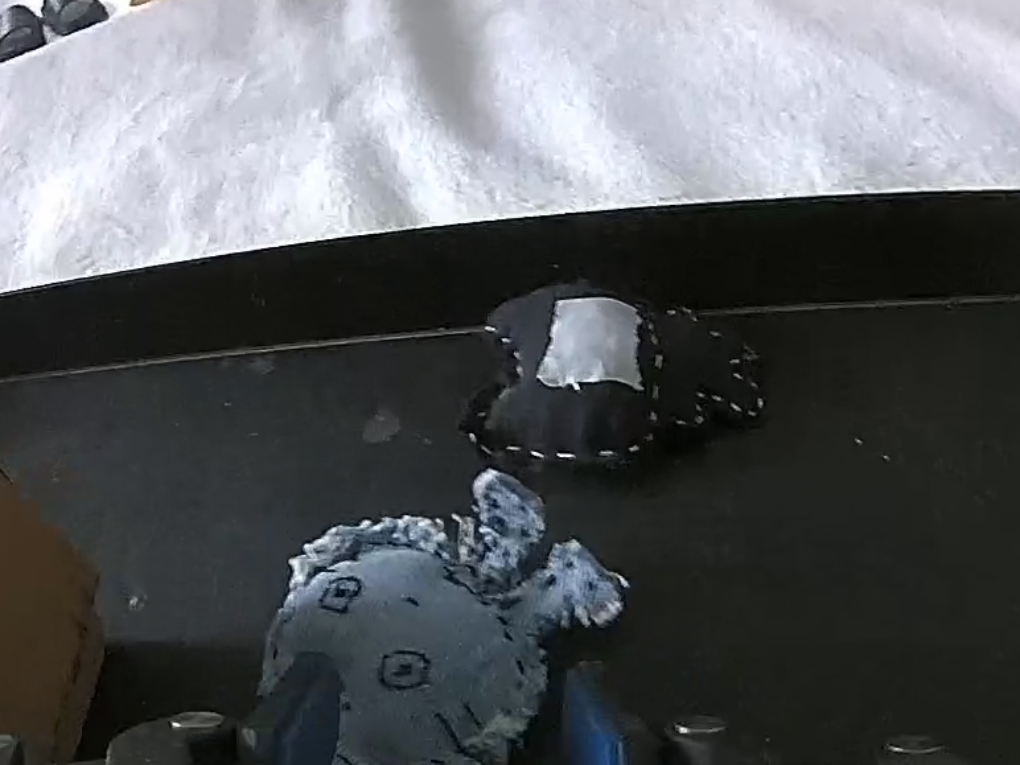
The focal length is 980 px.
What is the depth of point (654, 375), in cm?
21.3
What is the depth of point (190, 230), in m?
0.34
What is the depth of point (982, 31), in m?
0.30
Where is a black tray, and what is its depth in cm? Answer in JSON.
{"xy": [983, 533], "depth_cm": 17.8}
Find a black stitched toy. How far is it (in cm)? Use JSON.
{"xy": [601, 378], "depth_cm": 21.0}
